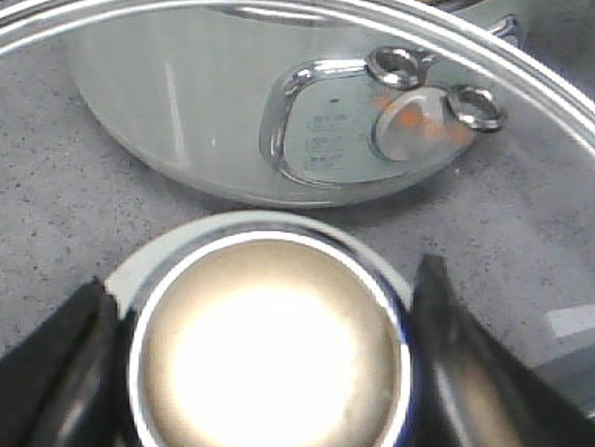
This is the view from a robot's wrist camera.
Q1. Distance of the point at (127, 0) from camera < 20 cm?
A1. Yes

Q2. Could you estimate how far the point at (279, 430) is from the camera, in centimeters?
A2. 10.3 cm

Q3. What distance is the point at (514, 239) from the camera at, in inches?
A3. 15.5 in

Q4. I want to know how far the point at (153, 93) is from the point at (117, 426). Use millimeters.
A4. 235 mm

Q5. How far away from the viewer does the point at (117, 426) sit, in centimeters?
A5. 10.9 cm

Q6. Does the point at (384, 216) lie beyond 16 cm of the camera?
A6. Yes

